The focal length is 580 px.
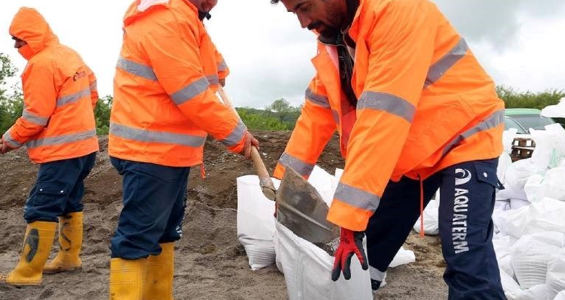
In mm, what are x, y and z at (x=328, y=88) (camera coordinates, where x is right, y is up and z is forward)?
(177, 238, 2266)

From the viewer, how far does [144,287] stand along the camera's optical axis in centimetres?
271

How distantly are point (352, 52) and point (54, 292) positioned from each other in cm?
238

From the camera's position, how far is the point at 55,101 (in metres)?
3.71

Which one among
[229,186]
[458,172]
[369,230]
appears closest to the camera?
[458,172]

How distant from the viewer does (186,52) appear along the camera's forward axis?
241 cm

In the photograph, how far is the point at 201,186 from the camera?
6.45 meters

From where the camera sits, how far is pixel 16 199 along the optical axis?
6.58m

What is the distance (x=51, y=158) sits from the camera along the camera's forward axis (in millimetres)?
3663

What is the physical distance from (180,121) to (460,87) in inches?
45.9

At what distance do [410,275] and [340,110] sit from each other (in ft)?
6.68

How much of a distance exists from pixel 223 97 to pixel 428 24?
1643 millimetres

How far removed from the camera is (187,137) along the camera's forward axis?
2.54 meters

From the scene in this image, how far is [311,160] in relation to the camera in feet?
8.30

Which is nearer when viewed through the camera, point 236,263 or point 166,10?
point 166,10

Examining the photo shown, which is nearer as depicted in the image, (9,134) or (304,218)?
(304,218)

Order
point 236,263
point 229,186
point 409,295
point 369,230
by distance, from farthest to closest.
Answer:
1. point 229,186
2. point 236,263
3. point 409,295
4. point 369,230

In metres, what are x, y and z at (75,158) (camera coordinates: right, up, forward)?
(-1.36, -0.05, 3.75)

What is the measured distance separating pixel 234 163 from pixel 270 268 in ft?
10.7

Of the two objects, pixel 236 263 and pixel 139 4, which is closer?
pixel 139 4

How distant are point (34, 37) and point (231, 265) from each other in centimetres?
207

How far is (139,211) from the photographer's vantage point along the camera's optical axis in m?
2.48

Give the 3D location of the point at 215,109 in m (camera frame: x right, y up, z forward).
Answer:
(-0.28, 0.17, 2.44)
